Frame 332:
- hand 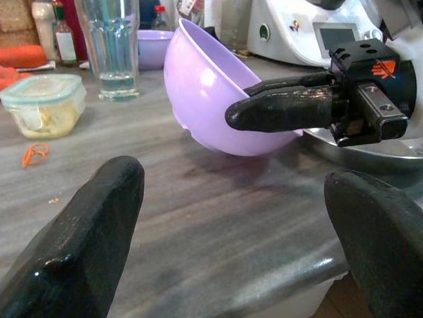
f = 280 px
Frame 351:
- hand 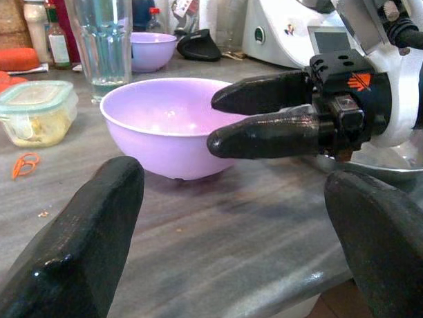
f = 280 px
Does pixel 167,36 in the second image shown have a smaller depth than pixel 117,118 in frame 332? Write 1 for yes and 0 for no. 0
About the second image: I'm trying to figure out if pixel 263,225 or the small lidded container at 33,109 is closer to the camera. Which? Pixel 263,225.
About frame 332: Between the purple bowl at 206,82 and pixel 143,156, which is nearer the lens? The purple bowl at 206,82.
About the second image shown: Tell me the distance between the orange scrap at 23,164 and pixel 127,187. 22.8 cm.
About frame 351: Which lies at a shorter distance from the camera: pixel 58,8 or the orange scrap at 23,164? The orange scrap at 23,164.
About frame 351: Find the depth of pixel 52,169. 25.1 cm.
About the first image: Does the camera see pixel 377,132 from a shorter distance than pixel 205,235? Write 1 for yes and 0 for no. 1
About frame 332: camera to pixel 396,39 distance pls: 15.6 cm.
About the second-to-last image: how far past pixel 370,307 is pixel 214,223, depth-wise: 11.3 cm.
